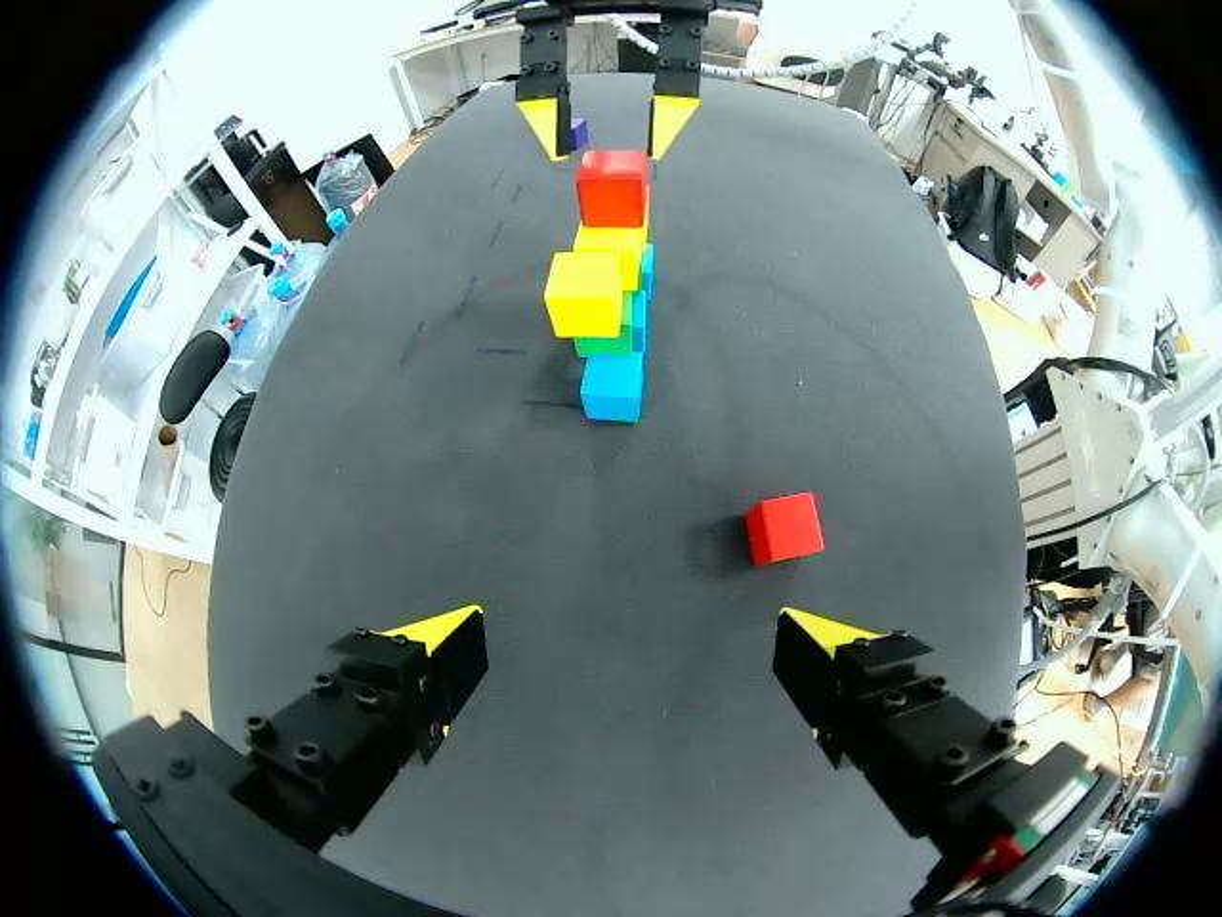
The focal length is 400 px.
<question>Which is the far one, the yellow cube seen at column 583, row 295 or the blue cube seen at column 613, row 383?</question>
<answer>The blue cube.</answer>
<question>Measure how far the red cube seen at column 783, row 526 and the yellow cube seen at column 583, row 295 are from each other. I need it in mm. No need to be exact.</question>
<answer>141 mm.</answer>
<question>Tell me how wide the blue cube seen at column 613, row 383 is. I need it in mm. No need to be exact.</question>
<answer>32 mm.</answer>
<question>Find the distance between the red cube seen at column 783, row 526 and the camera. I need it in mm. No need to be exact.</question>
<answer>186 mm.</answer>
